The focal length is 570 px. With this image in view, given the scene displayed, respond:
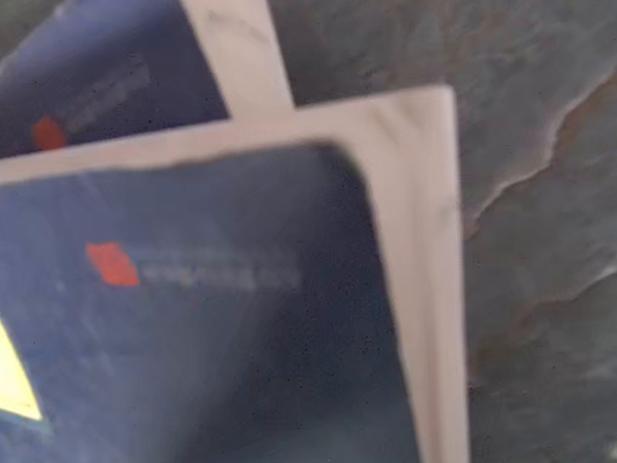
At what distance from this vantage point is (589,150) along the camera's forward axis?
0.10 metres

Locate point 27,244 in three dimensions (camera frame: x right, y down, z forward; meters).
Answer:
(-0.042, 0.002, 0.084)

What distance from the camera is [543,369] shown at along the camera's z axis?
10.8 centimetres

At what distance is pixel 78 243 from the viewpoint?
78 millimetres

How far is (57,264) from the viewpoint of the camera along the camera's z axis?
82 millimetres

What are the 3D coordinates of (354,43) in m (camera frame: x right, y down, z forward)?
(0.008, -0.032, 0.116)

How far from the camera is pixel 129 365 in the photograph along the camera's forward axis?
0.09 metres

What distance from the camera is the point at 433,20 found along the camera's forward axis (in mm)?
108

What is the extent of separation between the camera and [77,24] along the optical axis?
0.09 metres

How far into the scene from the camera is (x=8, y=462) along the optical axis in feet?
0.37

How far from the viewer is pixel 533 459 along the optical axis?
11.1 centimetres
